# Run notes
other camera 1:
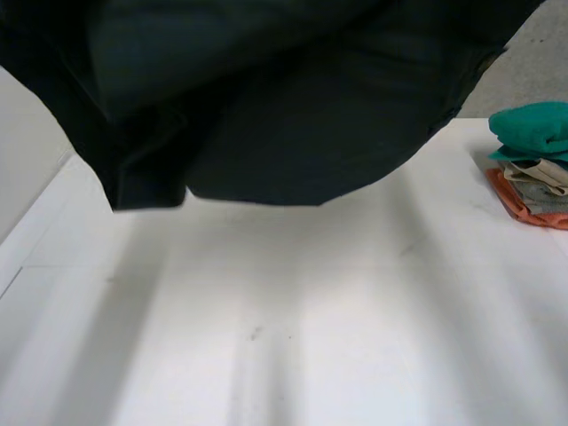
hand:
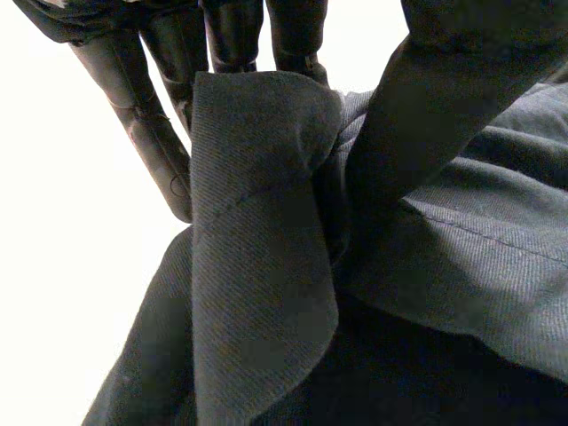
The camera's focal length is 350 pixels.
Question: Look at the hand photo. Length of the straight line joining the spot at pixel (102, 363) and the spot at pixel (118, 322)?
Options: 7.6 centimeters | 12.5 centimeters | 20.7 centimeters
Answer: 7.6 centimeters

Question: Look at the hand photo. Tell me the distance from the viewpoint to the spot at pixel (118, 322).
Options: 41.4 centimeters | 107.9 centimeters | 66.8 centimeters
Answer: 66.8 centimeters

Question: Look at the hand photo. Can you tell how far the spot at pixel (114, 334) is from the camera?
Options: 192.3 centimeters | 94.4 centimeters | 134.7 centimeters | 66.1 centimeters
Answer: 66.1 centimeters

